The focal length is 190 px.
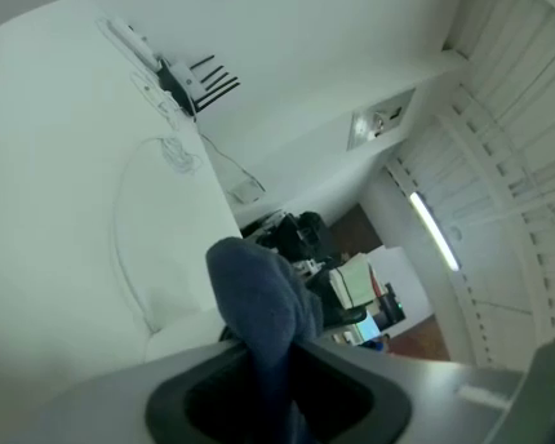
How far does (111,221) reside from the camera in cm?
16.0

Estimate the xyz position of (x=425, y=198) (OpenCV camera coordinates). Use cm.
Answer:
(236.5, -42.7, 275.3)

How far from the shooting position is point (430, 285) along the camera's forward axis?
2.90 meters

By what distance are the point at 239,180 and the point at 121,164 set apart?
107.3cm

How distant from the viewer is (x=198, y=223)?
338mm

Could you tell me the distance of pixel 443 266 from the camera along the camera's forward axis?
2707 mm

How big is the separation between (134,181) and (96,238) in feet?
0.39

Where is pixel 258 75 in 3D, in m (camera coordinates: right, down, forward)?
(-0.085, -0.746, 0.877)

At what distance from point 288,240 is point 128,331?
1.82 m

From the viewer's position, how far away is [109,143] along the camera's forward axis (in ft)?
0.67

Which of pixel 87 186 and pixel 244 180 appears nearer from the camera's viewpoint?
pixel 87 186

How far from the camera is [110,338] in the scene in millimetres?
100

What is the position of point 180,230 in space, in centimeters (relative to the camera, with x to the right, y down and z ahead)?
(-14.6, 1.1, 27.3)

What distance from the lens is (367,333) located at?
6.479 ft

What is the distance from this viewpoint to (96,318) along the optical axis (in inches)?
3.89

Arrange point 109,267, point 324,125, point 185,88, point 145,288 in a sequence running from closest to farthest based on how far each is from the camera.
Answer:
point 109,267
point 145,288
point 185,88
point 324,125

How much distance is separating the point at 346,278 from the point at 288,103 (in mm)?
1199

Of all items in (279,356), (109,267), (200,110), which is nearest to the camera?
(279,356)

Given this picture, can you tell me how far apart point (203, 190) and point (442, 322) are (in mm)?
4391

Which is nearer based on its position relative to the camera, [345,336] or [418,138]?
[345,336]

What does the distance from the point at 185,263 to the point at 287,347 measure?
209 millimetres

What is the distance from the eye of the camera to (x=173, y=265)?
21.9 cm

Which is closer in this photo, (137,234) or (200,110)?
(137,234)
